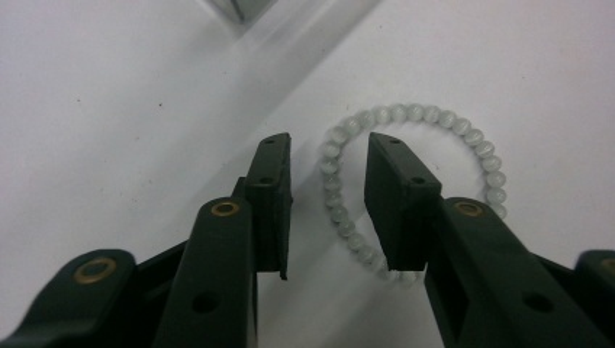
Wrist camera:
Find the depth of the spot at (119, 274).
I'd say 5.7 cm.
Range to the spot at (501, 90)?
Its depth is about 11.3 cm.
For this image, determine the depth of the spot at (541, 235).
I'd say 11.3 cm.
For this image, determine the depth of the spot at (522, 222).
Looks like 11.3 cm.
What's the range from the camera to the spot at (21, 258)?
Roughly 11.4 cm.
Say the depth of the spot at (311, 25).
11.3 cm.
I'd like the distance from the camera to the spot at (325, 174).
11.3 cm, roughly.
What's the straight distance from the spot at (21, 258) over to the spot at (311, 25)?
About 13.5 cm.
